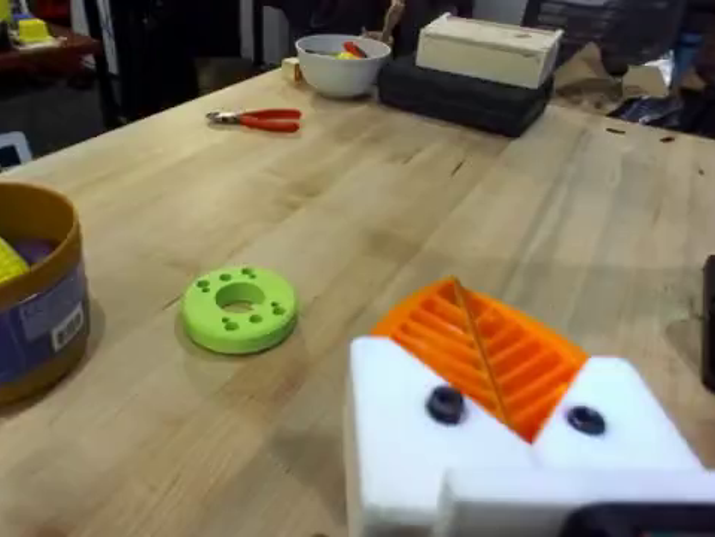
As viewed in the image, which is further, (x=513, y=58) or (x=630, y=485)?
(x=513, y=58)

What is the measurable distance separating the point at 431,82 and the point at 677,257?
0.41 meters

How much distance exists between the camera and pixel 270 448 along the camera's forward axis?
33.1cm

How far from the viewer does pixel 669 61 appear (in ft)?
5.40

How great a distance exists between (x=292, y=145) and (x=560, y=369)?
0.62 meters

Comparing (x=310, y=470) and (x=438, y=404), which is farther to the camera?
(x=310, y=470)

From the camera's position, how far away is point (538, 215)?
60.8 centimetres

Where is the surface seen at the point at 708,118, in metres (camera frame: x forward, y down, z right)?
(1.619, -0.428, 1.001)

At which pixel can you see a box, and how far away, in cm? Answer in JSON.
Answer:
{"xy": [486, 52], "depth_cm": 78.9}

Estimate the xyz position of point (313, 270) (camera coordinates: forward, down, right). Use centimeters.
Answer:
(48.5, 0.2, -4.0)

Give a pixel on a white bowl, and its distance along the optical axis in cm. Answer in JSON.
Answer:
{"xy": [343, 64], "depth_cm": 80.9}

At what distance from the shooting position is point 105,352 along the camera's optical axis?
0.38 meters

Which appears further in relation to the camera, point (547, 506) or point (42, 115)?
point (42, 115)

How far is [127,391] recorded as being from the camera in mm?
355

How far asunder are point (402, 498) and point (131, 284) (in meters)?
0.41

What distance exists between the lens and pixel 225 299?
0.43 metres

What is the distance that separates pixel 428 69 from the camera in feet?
2.73

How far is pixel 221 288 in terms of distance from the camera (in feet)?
1.38

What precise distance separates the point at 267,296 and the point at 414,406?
0.32 m
